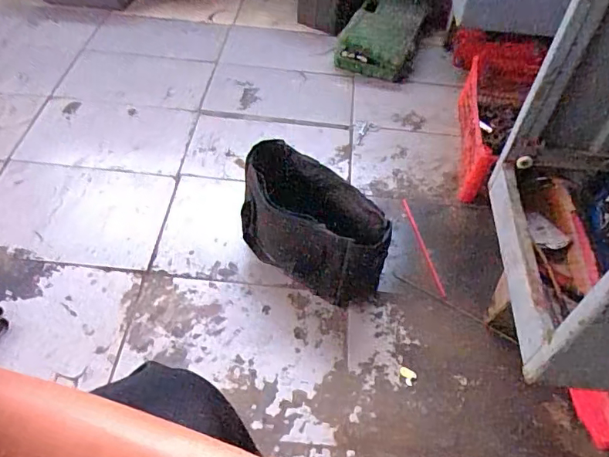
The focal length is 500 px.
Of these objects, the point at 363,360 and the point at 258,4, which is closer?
the point at 363,360

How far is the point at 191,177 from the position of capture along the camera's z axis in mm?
1135

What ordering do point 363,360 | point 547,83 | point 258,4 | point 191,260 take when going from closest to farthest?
point 547,83 < point 363,360 < point 191,260 < point 258,4

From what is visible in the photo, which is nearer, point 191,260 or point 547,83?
point 547,83

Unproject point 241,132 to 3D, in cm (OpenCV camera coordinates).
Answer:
(-15.2, -23.3, 121.3)

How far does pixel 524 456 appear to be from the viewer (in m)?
0.817

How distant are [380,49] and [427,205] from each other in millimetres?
545

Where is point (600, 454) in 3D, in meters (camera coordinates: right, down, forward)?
(0.483, 0.368, 0.813)

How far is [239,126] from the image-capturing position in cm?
123.3

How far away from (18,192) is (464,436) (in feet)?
3.344

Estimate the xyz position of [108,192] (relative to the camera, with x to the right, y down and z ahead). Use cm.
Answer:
(-43.4, -7.9, 110.6)

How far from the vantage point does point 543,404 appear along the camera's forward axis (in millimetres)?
867

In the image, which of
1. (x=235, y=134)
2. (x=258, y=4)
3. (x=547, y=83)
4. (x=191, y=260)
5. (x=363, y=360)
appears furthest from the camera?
(x=258, y=4)

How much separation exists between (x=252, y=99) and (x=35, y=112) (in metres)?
0.559

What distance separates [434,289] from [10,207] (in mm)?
913

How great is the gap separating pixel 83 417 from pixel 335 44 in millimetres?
1317

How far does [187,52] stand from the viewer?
1443 mm

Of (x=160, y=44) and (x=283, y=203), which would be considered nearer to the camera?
(x=283, y=203)

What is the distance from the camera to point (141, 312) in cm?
92.0

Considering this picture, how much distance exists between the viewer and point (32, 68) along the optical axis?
1.342 metres

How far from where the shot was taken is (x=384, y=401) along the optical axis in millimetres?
860

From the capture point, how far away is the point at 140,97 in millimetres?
1285

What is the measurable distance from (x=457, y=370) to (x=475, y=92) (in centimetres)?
89.4
